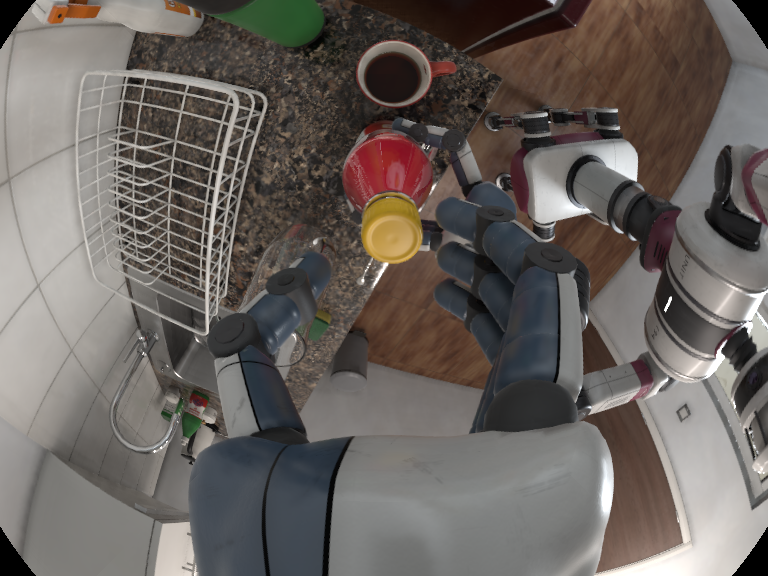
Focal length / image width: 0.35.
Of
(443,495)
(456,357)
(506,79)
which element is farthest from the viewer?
(456,357)

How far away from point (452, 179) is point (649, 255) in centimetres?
99.9

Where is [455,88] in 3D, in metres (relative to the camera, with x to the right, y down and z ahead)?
(0.100, -0.278, 0.300)

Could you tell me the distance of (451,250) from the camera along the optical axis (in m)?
0.12

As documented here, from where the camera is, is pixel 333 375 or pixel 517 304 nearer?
pixel 517 304

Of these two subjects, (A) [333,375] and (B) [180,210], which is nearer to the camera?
(B) [180,210]

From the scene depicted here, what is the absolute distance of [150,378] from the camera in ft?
2.45

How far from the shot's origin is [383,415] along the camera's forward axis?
183.8 centimetres

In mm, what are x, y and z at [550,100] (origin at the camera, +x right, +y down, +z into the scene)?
(828, -933, 949)

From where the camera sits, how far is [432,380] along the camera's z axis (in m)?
2.32

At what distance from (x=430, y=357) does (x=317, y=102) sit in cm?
205.3

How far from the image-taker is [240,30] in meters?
0.23

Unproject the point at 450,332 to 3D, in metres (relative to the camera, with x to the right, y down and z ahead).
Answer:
(0.490, 0.328, 1.949)

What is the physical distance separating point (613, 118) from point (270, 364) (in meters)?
1.15

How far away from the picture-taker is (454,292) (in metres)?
0.14

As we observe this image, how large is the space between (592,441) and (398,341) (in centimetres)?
201.2

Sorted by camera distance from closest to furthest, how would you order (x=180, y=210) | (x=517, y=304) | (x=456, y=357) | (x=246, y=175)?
(x=517, y=304)
(x=246, y=175)
(x=180, y=210)
(x=456, y=357)

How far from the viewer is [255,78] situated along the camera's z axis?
0.28 metres

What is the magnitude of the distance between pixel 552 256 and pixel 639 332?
7.001 ft

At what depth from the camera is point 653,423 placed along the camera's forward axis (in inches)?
36.75

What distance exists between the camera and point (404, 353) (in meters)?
2.10

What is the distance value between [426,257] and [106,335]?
59.17 inches

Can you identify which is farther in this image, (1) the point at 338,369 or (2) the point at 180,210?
(1) the point at 338,369
